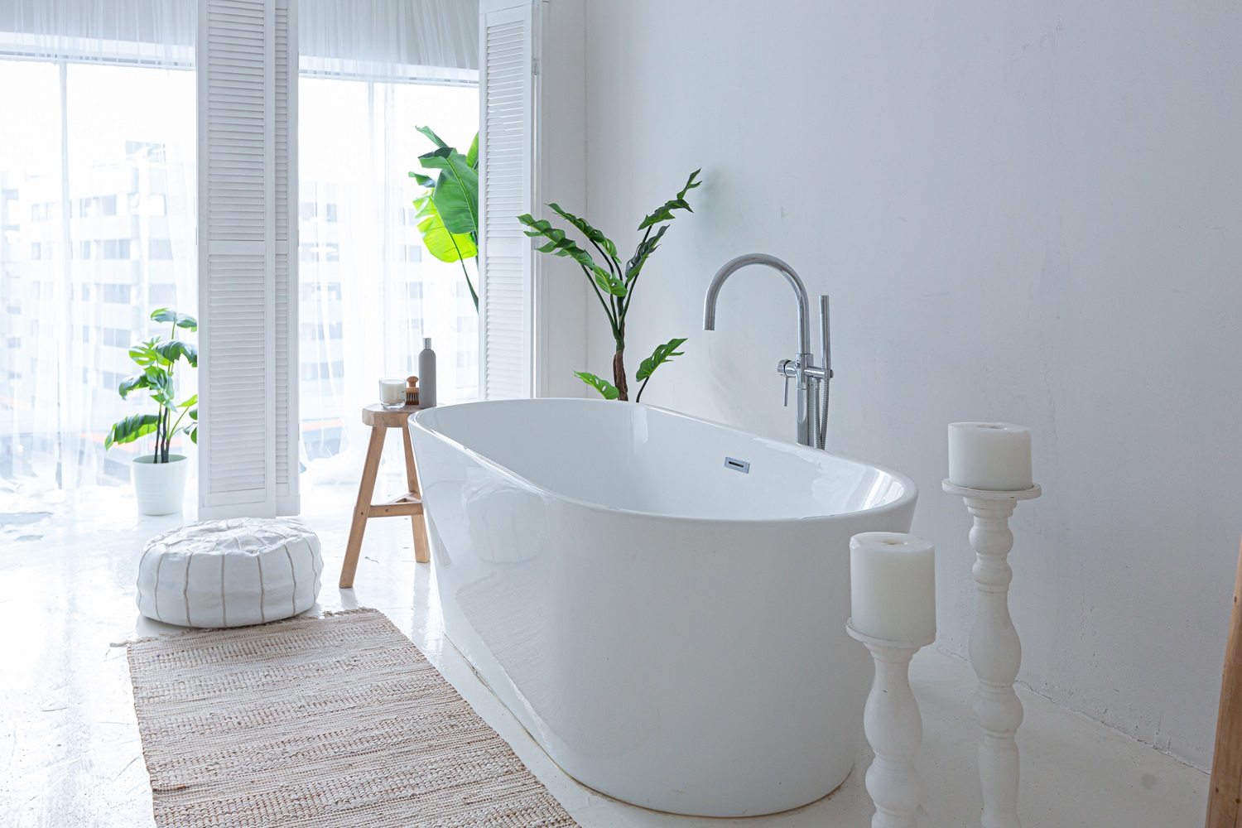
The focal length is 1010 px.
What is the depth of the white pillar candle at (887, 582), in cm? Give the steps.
Edge pixels: (891, 532), (891, 641)
Actual size ≈ 13.9 cm
Size in pixels = 641 - 532 = 109 px
Distance = focal length · actual size / size in pixels = 1010 · 13.9 / 109 = 128.8 cm
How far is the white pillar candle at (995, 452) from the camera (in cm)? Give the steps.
Edge pixels: (948, 456), (1031, 456)
Actual size ≈ 13.8 cm
Size in pixels = 1031 - 948 = 83 px
Distance = focal length · actual size / size in pixels = 1010 · 13.8 / 83 = 167.9 cm
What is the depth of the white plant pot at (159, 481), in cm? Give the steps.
Edge pixels: (151, 455), (151, 515)
Actual size ≈ 26.3 cm
Size in pixels = 515 - 455 = 60 px
Distance = focal length · actual size / size in pixels = 1010 · 26.3 / 60 = 442.7 cm
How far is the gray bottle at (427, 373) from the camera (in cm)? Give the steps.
Edge pixels: (427, 337), (427, 408)
Actual size ≈ 24.9 cm
Size in pixels = 408 - 337 = 71 px
Distance = focal length · actual size / size in pixels = 1010 · 24.9 / 71 = 354.2 cm
